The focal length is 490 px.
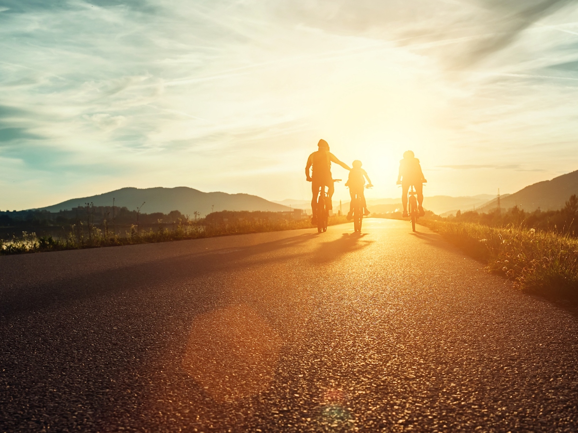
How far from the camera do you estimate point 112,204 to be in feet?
58.6

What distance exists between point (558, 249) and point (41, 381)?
7249 millimetres

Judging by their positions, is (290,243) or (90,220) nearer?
(290,243)

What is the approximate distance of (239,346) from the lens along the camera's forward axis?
12.7ft

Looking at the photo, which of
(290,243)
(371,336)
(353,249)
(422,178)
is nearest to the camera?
(371,336)

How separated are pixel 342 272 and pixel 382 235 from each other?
8306 millimetres

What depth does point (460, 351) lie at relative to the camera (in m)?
3.60

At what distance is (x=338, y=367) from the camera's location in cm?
332

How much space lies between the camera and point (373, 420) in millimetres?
2472

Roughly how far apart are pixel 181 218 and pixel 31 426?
57.2ft

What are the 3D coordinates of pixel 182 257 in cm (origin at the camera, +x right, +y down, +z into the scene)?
(-232, 89, 1078)

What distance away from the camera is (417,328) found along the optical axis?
14.1 ft

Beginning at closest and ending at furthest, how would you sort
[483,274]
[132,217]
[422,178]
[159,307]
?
1. [159,307]
2. [483,274]
3. [422,178]
4. [132,217]

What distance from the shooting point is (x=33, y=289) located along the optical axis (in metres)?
7.09

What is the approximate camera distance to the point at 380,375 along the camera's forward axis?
10.3ft

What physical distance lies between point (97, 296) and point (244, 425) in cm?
446

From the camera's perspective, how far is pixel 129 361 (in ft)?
11.7

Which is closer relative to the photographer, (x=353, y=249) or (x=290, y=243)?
(x=353, y=249)

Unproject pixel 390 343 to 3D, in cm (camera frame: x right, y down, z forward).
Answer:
(80, 101, 386)

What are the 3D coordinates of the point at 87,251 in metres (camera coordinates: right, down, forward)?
(-5.21, 0.91, 12.83)

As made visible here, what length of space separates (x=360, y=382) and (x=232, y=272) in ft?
17.7

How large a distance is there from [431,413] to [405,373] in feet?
2.03

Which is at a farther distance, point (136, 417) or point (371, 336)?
point (371, 336)
